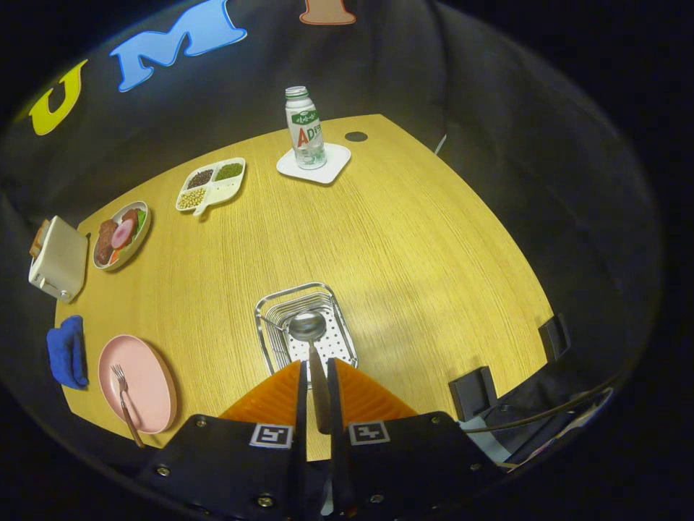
pixel of the tabletop: column 413, row 239
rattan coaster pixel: can't see any rattan coaster
est. distance the pink plate at pixel column 147, row 376 to the spot at pixel column 204, row 123: 68.2 centimetres
